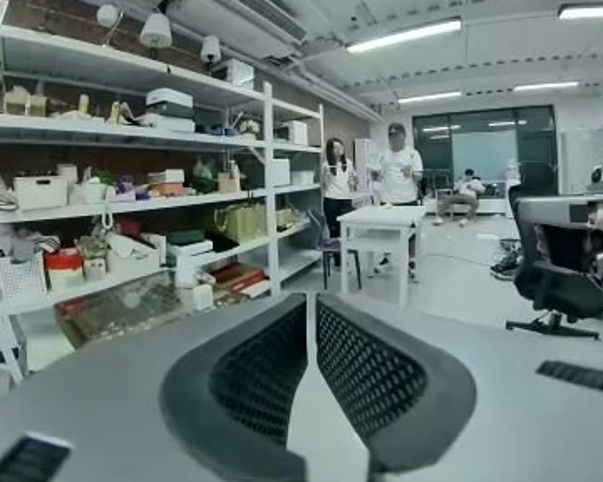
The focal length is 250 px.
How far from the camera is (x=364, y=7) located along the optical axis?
1750 millimetres

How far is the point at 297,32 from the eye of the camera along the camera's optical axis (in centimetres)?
190.4

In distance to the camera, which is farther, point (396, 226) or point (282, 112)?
point (282, 112)

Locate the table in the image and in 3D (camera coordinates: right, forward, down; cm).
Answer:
(379, 220), at (59.2, 188.5, -14.5)

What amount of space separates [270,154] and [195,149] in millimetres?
704

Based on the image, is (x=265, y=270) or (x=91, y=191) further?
(x=265, y=270)

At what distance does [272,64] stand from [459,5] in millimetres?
2276

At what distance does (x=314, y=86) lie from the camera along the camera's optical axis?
122.79 inches

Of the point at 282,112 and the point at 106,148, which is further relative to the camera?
the point at 282,112

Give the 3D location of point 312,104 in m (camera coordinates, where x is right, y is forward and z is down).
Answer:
(0.164, 3.644, -2.178)

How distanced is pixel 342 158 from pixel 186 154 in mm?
1667

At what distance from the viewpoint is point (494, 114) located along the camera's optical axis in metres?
4.29

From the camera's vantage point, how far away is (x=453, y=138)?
4.89 meters

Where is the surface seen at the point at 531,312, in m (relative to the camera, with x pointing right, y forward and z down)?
(1.761, 1.611, 0.675)

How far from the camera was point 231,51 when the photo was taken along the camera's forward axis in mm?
2013

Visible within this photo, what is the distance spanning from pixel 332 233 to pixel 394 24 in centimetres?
247.7

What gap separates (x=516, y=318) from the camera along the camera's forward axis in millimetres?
1600

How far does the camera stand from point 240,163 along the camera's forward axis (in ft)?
8.16
